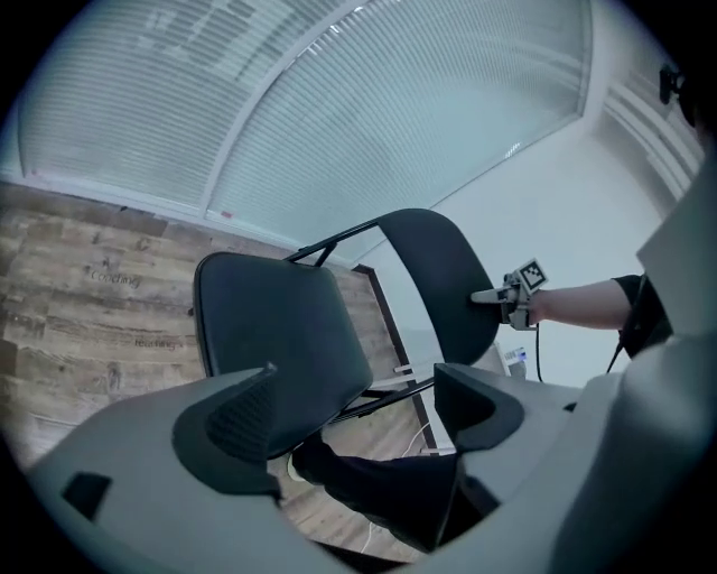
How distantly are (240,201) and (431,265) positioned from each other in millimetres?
820

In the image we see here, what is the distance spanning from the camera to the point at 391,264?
1.539 meters

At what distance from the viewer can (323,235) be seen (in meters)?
1.040

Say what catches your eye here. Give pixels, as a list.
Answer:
- seat [280,324]

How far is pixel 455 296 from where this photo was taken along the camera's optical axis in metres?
0.370

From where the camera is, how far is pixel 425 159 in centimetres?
73.3

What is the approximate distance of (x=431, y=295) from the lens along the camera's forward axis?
368 millimetres

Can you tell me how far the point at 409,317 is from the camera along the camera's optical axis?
137.8 cm

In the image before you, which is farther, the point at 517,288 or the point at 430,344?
the point at 430,344

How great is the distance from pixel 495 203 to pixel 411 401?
1638mm

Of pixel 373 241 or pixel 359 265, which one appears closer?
pixel 373 241

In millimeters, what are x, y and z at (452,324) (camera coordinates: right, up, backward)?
(212, -89, -353)

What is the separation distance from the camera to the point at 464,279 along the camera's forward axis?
382 mm

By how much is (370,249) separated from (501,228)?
95.6 centimetres

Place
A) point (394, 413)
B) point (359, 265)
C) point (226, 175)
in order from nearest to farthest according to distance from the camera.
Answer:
point (226, 175) → point (394, 413) → point (359, 265)

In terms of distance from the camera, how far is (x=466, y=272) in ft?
1.274

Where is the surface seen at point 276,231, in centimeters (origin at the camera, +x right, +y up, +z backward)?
(-46.6, 30.5, -87.3)

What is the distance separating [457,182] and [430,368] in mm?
1371
